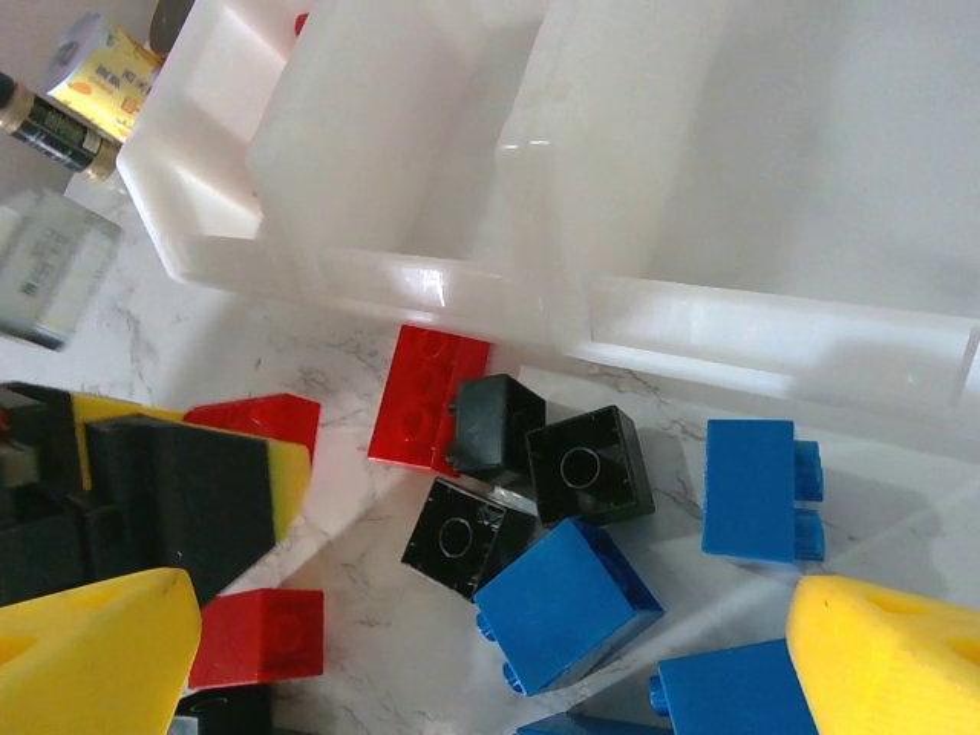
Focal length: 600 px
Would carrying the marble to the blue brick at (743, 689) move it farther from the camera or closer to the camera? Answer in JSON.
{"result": "closer"}
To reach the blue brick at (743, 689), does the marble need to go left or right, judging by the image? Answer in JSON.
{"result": "right"}
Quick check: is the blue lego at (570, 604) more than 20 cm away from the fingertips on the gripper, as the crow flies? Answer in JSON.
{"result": false}
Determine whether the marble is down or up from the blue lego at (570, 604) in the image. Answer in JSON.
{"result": "up"}
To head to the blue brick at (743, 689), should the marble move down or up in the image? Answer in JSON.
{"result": "down"}
